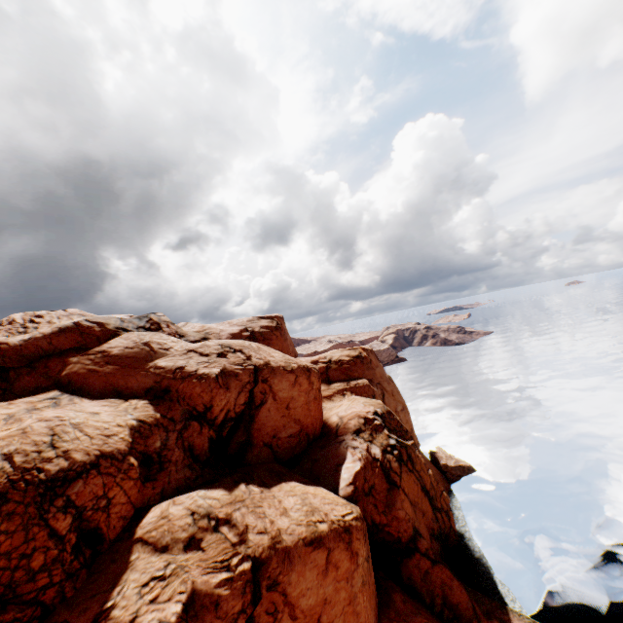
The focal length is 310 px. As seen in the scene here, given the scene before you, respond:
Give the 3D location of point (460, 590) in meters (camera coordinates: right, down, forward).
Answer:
(11.55, 21.56, 24.08)

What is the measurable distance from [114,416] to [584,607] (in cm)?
3872

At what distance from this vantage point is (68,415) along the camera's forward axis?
18.9 m

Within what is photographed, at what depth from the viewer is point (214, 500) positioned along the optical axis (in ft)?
62.6

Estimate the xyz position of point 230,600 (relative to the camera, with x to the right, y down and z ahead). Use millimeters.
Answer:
(-3873, 13754, 14844)

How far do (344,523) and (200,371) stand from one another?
52.2 ft

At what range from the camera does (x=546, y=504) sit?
3591 centimetres

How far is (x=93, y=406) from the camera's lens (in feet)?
73.4

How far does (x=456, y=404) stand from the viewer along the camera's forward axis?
70.9 m

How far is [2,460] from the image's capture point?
14.9 meters

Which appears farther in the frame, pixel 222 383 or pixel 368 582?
pixel 222 383

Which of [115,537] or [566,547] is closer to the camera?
[115,537]

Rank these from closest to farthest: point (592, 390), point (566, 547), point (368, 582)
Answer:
point (368, 582), point (566, 547), point (592, 390)

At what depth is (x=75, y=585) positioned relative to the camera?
14.4 meters

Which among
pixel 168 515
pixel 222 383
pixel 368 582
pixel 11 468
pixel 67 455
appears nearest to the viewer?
pixel 11 468

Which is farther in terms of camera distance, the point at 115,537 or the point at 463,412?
the point at 463,412

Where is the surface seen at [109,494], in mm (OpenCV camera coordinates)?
(-10942, 9888, 16875)

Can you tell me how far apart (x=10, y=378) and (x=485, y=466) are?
2203 inches

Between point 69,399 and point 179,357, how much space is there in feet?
27.4

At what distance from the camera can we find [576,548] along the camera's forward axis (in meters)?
29.7

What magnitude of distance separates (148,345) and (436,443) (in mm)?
50166

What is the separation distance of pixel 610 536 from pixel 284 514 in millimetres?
33640

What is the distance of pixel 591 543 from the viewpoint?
29.9 meters
